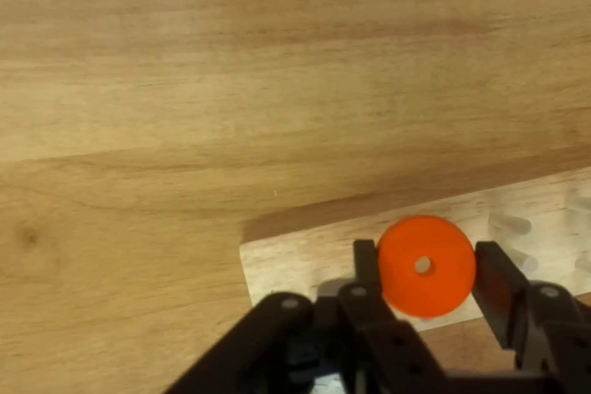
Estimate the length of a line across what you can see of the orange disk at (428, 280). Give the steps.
Actual size ≈ 3.8 cm
Endpoints: (420, 215), (434, 318)
Apparent size = √((434 − 420)² + (318 − 215)²) = 104 px
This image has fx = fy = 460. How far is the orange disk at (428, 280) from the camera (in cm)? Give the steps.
Distance from the camera = focal length × actual size ÷ apparent size = 460 × 3.8 ÷ 104 = 16.8 cm
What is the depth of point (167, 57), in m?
0.188
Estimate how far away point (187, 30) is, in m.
0.187
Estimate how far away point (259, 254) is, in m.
0.188
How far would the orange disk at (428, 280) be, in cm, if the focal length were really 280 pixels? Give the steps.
Distance from the camera = focal length × actual size ÷ apparent size = 280 × 3.8 ÷ 104 = 10.2 cm
